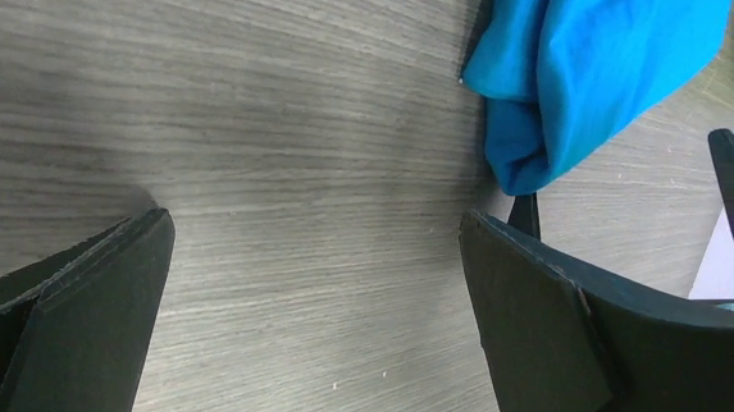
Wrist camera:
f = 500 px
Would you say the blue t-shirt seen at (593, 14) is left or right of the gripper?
right
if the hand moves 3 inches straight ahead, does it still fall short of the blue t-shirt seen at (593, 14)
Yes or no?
yes
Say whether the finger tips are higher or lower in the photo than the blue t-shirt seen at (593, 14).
lower
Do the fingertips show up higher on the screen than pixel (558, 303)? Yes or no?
yes
